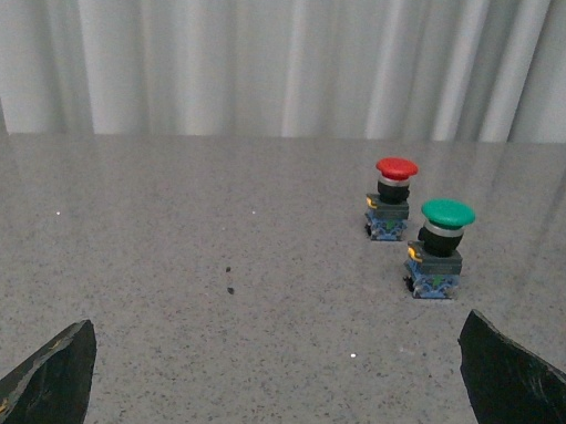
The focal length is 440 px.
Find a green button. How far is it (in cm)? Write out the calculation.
Pixel: (448, 214)
Edge pixels: (423, 213), (474, 213)
Span in pixels = 474 - 423 = 51 px
Actual span ≈ 3.7 cm
Depth = focal length · actual span / span in pixels = 440 · 3.7 / 51 = 31.9 cm
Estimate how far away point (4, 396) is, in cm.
7.2
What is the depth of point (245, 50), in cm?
69.8
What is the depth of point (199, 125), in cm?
73.5
